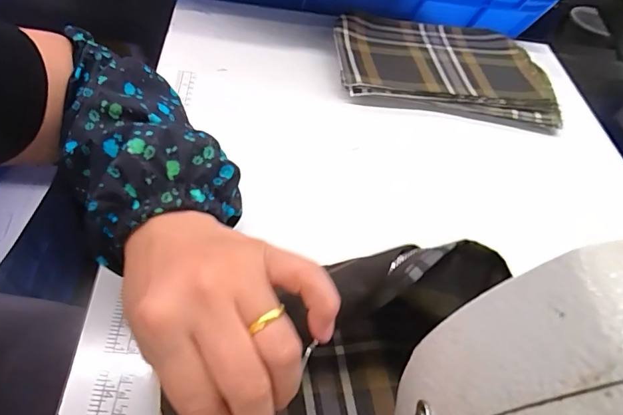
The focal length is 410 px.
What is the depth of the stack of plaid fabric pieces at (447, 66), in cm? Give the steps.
Endpoints: (337, 49), (553, 88)
Actual span ≈ 27.4 cm
Apparent span = √((553 − 337)² + (88 − 49)²) = 219 px
Depth = focal length × actual span / apparent span = 410 × 27.4 / 219 = 51.3 cm
